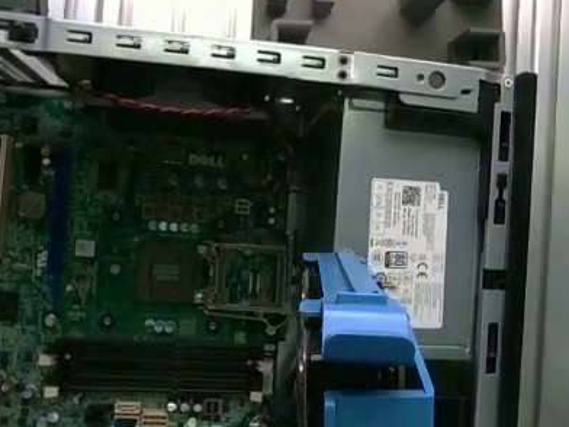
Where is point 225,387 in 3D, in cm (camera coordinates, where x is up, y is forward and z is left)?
(-12.7, 42.7, 4.3)

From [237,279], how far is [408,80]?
20.8cm

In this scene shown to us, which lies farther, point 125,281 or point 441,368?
point 125,281

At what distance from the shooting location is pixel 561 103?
48.3 centimetres

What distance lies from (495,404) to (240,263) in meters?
0.206

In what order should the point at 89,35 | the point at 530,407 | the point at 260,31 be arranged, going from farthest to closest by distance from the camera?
the point at 530,407, the point at 260,31, the point at 89,35

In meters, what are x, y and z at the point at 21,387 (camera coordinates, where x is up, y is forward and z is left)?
(-0.122, 0.414, 0.184)

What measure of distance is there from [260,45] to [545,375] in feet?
1.239

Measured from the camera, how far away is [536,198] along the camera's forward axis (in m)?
0.479

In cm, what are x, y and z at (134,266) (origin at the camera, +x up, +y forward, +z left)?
(-3.8, 42.4, 10.8)

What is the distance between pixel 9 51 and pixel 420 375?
1.020 ft

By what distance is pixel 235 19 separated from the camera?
453 mm

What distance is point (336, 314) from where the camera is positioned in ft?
0.385

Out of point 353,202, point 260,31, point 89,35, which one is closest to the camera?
point 89,35

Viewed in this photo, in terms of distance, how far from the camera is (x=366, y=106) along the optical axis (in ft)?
0.979

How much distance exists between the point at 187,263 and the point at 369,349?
0.329 meters

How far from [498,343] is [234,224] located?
0.210 m

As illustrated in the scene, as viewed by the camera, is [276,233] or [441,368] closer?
[441,368]

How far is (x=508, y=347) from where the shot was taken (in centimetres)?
29.5

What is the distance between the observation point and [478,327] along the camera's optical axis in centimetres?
29.9

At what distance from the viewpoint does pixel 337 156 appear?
30.5 centimetres

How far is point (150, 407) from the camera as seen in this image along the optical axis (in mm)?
421

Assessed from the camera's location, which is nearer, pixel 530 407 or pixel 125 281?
pixel 125 281
